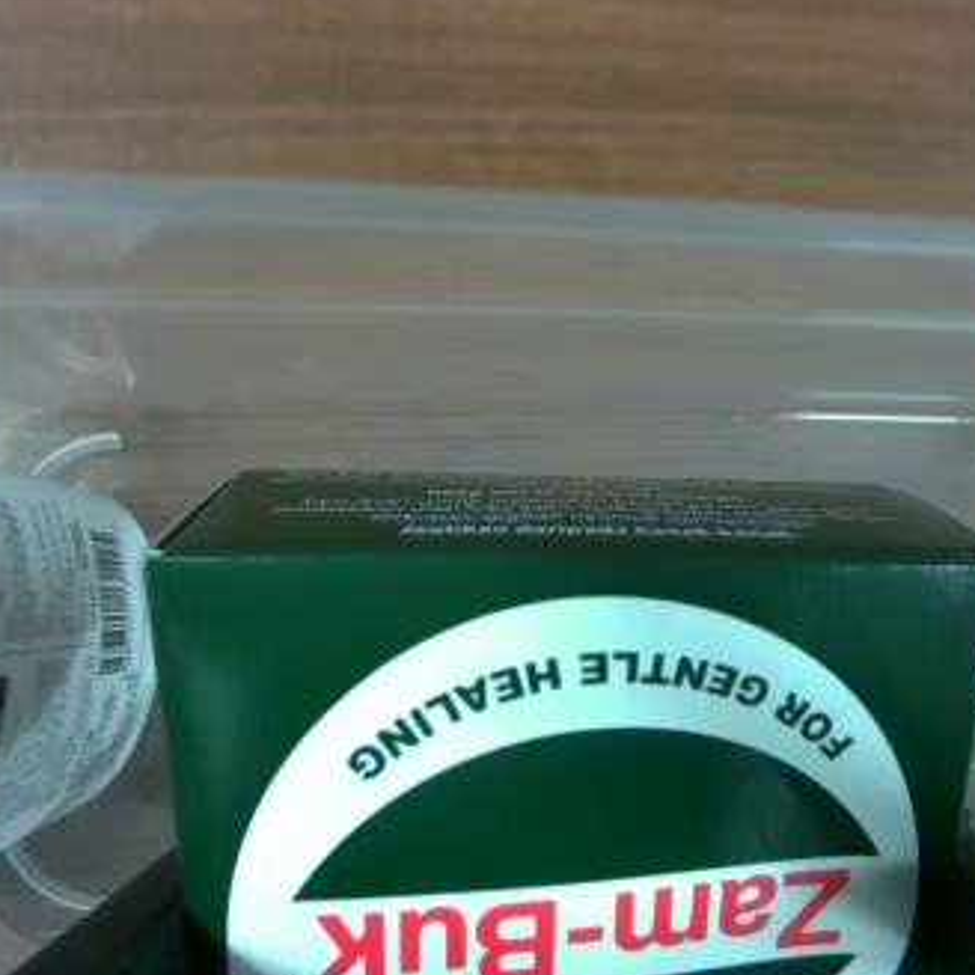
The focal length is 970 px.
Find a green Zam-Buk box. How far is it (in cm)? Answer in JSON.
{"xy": [572, 705], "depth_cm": 7.1}
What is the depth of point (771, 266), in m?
0.24
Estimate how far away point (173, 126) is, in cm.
21.9
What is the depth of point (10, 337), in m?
0.21
